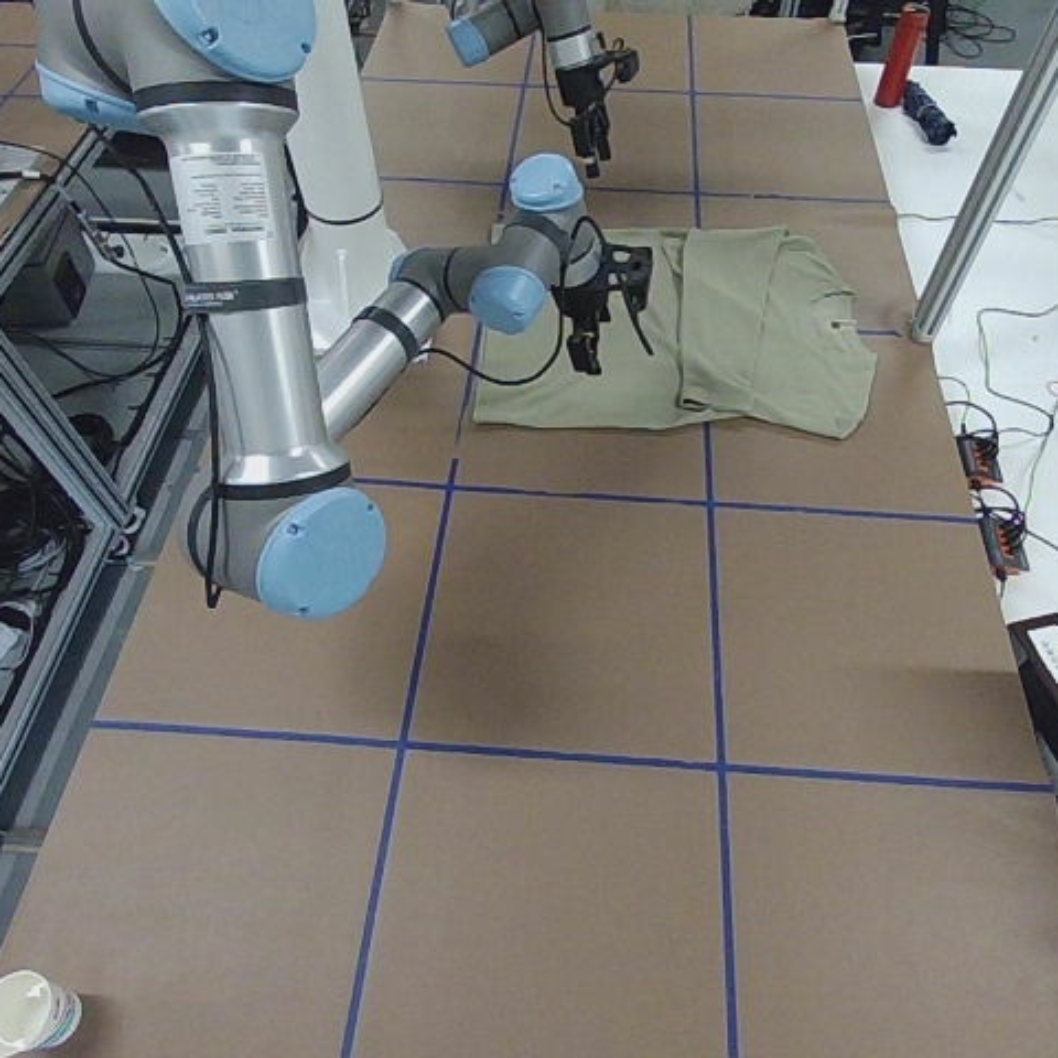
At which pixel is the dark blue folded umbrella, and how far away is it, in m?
(922, 109), 2.017 m
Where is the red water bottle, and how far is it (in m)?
(904, 54), 1.978 m
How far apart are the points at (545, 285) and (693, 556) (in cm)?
47.3
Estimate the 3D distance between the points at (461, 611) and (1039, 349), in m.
1.241
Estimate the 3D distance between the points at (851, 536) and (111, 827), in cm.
104.5
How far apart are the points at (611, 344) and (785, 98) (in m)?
0.936
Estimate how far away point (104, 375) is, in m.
2.369
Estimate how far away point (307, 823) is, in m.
0.964
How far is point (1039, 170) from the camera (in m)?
1.919
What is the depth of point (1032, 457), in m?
1.417
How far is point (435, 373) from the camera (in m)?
1.387
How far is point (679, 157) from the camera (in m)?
1.771
